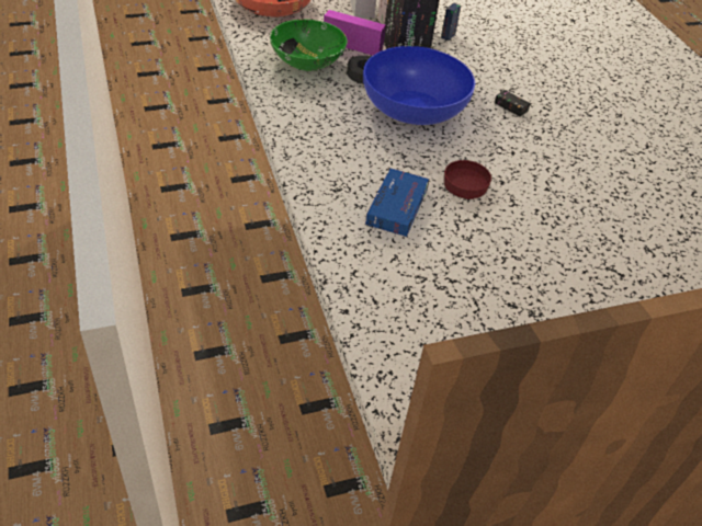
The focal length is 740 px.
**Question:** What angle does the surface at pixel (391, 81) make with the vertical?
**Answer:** 53°.

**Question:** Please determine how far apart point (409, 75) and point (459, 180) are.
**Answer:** 10.5 in.

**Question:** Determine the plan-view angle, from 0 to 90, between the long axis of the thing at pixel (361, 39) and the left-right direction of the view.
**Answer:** 22°.

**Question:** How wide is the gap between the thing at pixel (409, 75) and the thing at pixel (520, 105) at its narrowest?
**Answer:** 2.4 in.

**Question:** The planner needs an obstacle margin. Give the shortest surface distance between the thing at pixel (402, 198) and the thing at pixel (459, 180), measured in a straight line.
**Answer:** 1.0 in.

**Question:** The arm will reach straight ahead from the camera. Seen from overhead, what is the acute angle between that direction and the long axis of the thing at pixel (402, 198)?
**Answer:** 14°.

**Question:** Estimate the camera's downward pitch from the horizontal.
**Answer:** 46°.

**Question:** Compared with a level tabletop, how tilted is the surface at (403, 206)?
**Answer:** 0°.

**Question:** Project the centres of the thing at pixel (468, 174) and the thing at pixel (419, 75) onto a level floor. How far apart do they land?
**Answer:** 8.0 in.

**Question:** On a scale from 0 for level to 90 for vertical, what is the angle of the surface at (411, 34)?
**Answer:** 90°.

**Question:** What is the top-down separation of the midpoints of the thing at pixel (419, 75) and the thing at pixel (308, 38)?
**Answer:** 8.6 in.

